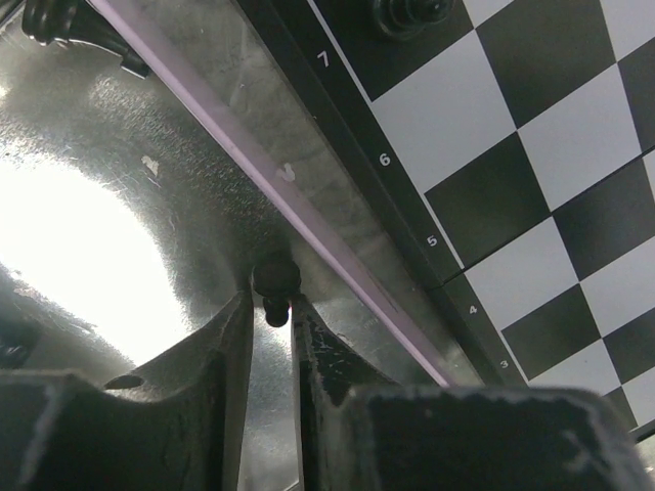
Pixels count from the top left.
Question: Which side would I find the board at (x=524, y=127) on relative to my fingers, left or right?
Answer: Hmm, right.

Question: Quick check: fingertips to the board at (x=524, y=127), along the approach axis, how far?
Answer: Still 26 millimetres.

